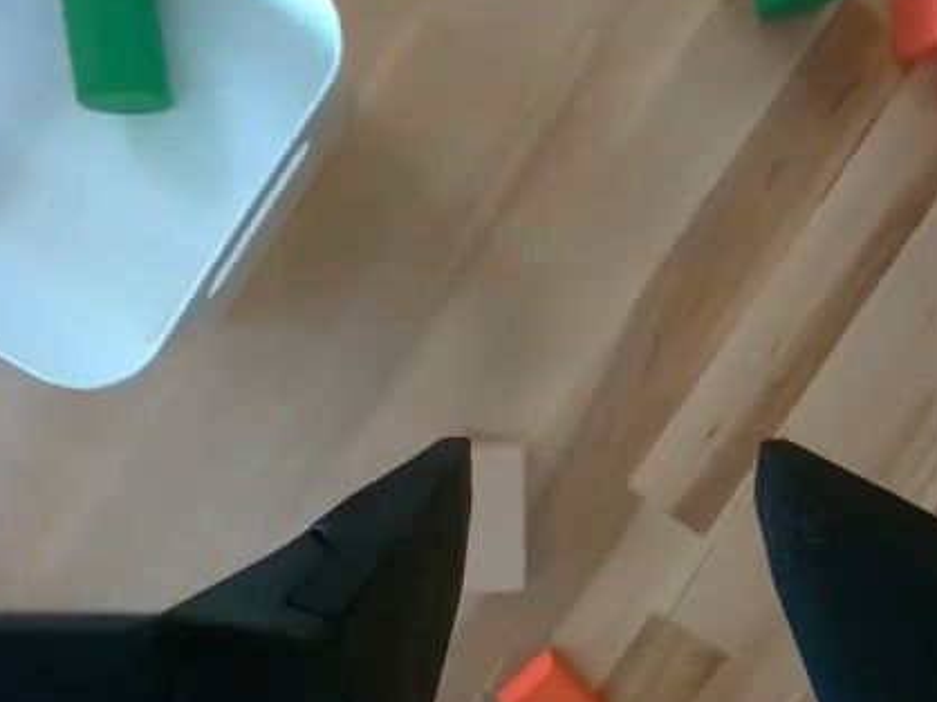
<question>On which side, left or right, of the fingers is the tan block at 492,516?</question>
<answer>left</answer>
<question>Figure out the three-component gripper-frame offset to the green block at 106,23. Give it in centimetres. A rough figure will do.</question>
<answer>left by 17 centimetres, up by 8 centimetres and forward by 17 centimetres</answer>
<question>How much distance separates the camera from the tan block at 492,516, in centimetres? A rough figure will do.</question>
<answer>30 centimetres</answer>
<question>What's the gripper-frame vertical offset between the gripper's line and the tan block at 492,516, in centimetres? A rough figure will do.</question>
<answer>down by 11 centimetres</answer>
